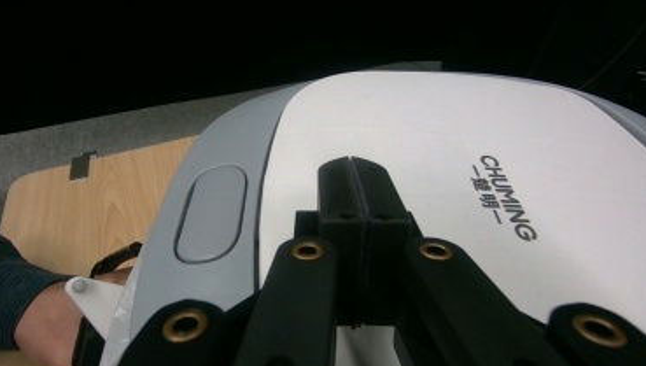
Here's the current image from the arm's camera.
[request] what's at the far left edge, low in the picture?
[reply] part of a person's arm in a dark sleeve
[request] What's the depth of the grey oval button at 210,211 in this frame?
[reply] 12.7cm.
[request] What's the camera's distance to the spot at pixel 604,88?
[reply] 126.8cm.
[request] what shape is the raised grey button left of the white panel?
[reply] elongated oval
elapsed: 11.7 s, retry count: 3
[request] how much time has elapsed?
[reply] 11.7 s
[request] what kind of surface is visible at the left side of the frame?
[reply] It's a light wood-look tabletop.
